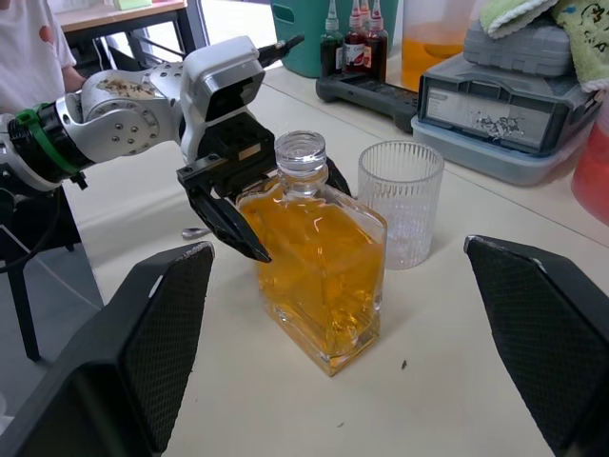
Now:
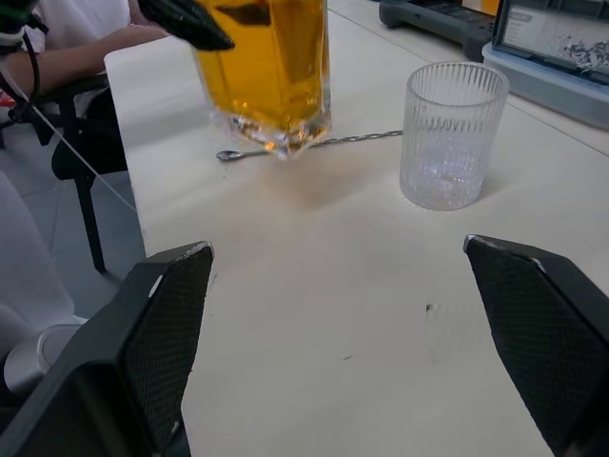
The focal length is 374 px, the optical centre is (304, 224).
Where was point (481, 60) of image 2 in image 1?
[411, 131]
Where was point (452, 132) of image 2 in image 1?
[403, 202]
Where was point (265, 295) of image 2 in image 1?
[252, 371]
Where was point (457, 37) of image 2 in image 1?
[387, 111]
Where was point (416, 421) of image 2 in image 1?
out of view
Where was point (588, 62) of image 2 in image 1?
[497, 132]
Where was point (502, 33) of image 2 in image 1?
[425, 109]
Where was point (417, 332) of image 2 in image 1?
[399, 388]
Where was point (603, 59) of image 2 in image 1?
[508, 130]
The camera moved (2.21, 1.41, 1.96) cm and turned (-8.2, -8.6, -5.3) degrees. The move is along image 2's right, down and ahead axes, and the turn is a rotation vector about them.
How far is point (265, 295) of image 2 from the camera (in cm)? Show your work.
In image 1: (252, 371)
Lens distortion: small
Without the rotation = (252, 371) rotated by (8.2, 8.6, 5.3) degrees = (299, 308)
Shift in x = 299 − 265 = 34 px
Pixels from centre = 299 − 304 = -5 px
Depth = (focal length × move right − pixels from centre × move ahead) ÷ shift = (374 × 2.21 − (-5) × 1.96) ÷ 34 = (826.54 − (-9.8)) ÷ 34 = 836.34 ÷ 34 = 24.6 cm
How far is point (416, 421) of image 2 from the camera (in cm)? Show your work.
In image 1: out of view, so can't triangulate
Depth ≈ 19.2 cm
